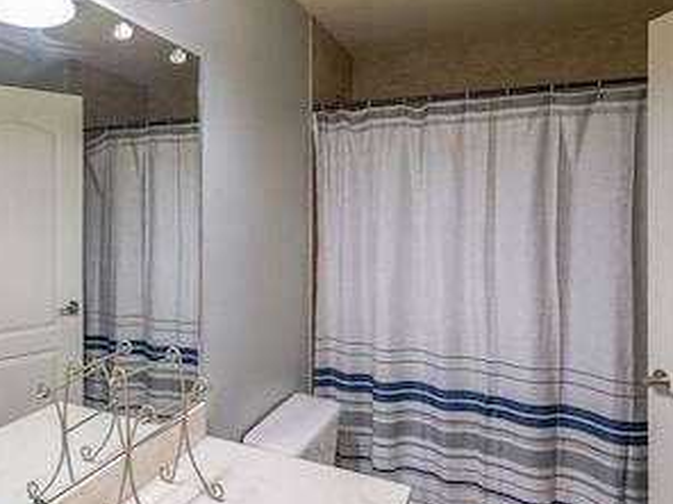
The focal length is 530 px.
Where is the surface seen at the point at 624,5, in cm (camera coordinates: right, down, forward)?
(114, -105, 252)

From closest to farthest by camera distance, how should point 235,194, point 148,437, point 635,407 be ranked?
point 148,437
point 235,194
point 635,407

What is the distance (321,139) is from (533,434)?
1387 millimetres

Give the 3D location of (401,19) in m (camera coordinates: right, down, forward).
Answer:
(0.25, -1.07, 2.48)

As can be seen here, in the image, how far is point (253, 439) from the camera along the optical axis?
170 cm

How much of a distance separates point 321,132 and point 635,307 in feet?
4.24

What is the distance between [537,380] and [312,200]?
1080 mm

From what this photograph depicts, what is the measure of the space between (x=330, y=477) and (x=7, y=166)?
3.23 ft

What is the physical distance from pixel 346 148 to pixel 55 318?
5.20ft

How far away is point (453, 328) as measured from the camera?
2.27m

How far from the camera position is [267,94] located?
6.11ft

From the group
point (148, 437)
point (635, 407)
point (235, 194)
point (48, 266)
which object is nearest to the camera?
point (48, 266)

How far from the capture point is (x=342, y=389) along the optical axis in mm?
2384

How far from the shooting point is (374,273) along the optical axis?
233 cm

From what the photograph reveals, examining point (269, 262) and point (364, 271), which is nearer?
point (269, 262)

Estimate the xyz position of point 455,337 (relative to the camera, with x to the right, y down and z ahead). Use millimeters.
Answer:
(412, 322, 2266)

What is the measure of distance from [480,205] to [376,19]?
3.22 feet

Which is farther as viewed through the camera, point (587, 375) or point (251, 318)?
point (587, 375)

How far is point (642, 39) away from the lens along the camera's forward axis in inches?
108

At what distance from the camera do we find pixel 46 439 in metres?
0.93

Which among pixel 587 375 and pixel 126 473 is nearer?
pixel 126 473

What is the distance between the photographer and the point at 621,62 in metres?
2.79

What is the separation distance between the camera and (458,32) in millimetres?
2743
